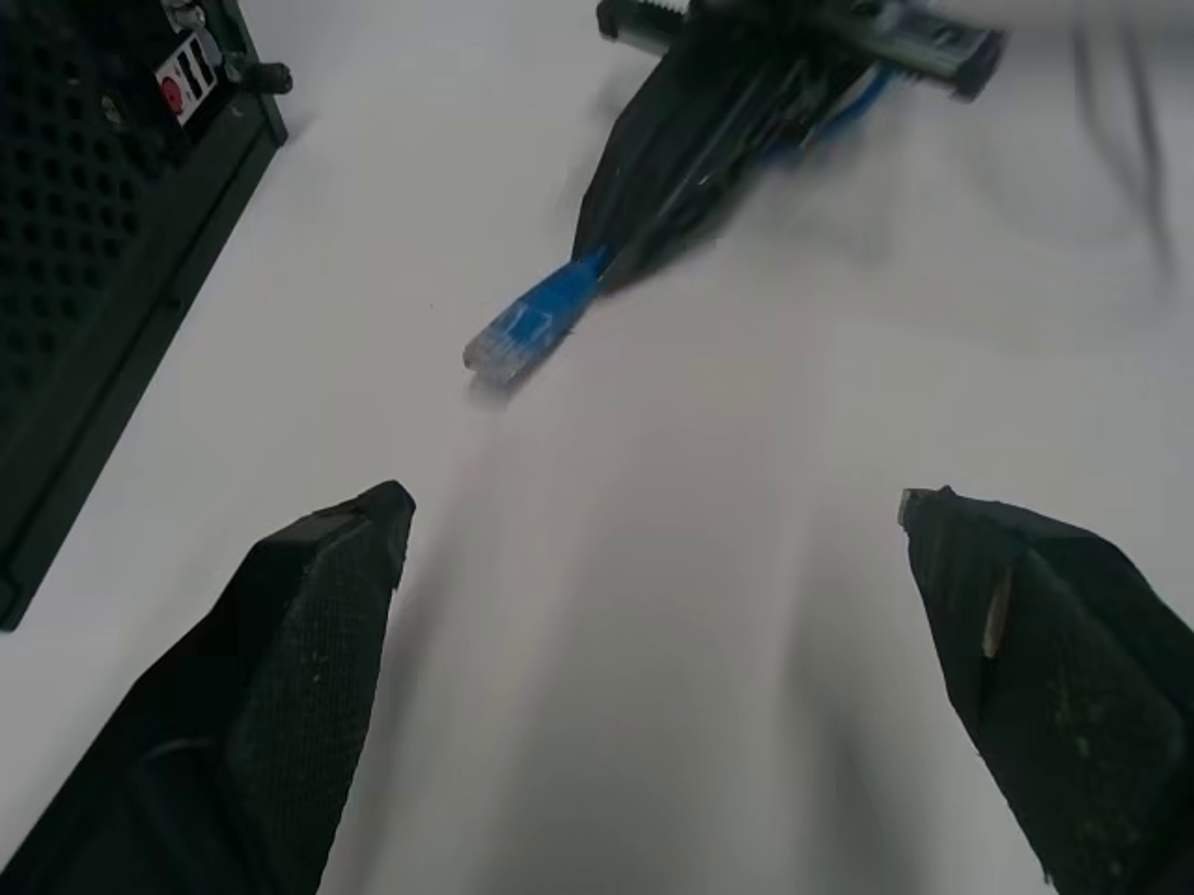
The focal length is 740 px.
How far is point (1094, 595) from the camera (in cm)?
6.7
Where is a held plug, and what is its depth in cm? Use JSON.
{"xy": [528, 325], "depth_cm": 17.5}
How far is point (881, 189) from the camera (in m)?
0.216
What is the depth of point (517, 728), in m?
0.132
